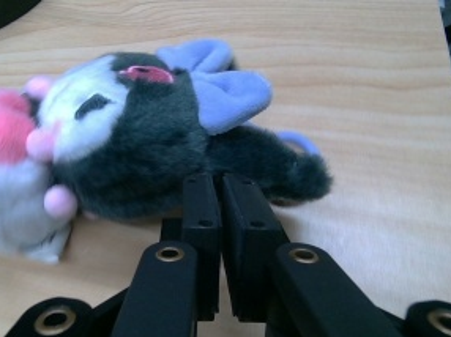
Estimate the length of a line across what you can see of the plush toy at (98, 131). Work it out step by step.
Physical size ≈ 5.4 cm
Endpoints: (82, 65), (120, 220)
Size in pixels = √((120 − 82)² + (220 − 65)²) = 160 px
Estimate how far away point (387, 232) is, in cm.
12.4
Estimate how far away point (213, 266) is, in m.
0.077
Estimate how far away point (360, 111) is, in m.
0.155
